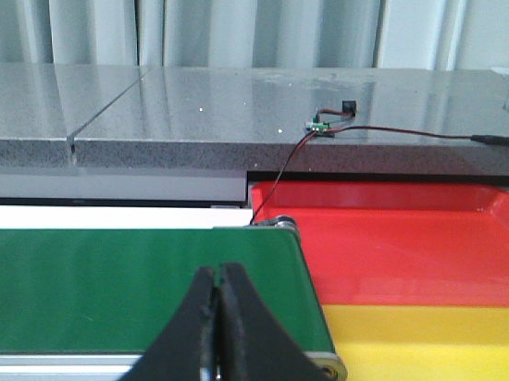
delta to the yellow tray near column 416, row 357 (gripper frame):
right 6.0 inches, then down 7.4 inches, then forward 7.5 inches
